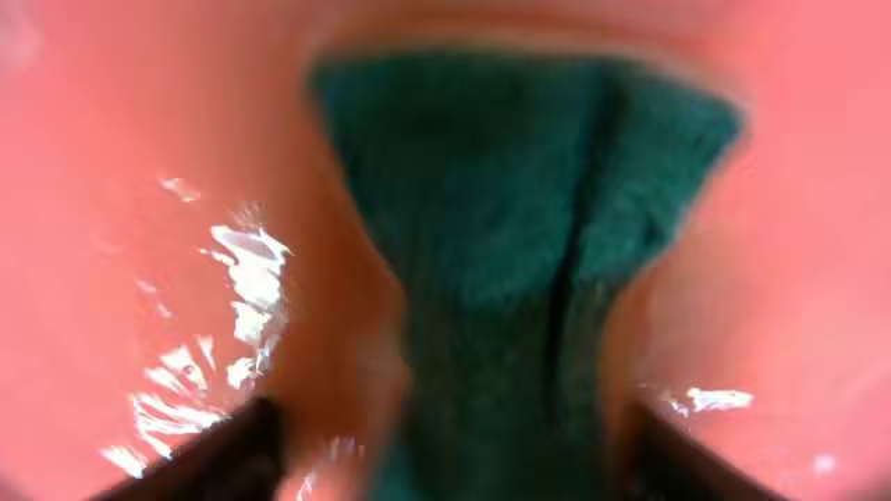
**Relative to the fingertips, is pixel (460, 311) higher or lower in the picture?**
In the picture, pixel (460, 311) appears higher than the fingertips.

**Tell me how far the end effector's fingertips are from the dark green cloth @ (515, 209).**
Estimated at 48 millimeters.

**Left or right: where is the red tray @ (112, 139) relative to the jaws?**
Hmm, left.

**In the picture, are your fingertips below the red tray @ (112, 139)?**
Yes.

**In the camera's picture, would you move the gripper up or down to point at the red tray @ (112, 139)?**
Should be up.

